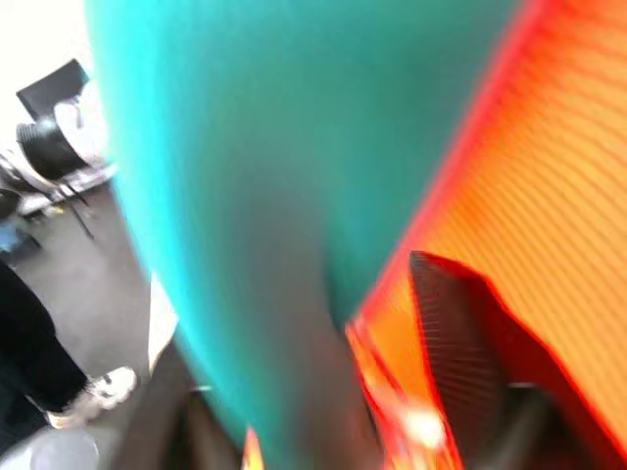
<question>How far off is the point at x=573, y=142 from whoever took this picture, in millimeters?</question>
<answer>It's about 117 mm away.</answer>
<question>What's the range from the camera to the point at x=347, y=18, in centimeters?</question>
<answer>That's 7.6 cm.</answer>
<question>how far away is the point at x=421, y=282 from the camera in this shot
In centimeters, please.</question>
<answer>It's roughly 8.9 cm from the lens.</answer>
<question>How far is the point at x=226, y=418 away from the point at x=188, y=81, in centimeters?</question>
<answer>About 6.2 cm, straight-line.</answer>
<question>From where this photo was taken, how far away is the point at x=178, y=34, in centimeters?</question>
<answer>6.4 cm or so.</answer>
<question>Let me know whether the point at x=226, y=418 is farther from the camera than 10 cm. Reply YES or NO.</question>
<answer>NO.</answer>
